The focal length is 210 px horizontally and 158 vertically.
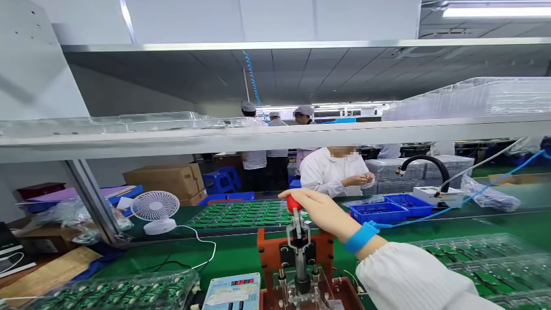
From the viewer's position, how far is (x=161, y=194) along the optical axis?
0.927 m

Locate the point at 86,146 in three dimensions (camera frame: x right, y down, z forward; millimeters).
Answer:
(-338, -15, 433)

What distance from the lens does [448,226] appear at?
0.874 meters

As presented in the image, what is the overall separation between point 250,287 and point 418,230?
0.970 metres

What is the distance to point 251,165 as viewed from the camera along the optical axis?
3490 mm

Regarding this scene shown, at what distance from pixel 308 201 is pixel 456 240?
1.812 ft

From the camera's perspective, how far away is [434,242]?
48.5cm

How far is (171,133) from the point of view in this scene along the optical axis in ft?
1.290

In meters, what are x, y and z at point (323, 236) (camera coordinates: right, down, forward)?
(0.078, 0.177, 0.311)

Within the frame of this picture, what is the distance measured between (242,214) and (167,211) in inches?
12.22

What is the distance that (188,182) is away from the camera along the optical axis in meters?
2.358

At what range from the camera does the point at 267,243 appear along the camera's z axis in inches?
11.96

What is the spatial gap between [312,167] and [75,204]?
101.9cm

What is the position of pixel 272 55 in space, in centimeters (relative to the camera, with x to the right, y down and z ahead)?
(-0.4, -210.6, 375.7)

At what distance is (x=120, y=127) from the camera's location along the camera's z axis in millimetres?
389

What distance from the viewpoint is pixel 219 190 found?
312.4 cm

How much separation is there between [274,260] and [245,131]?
0.955 feet
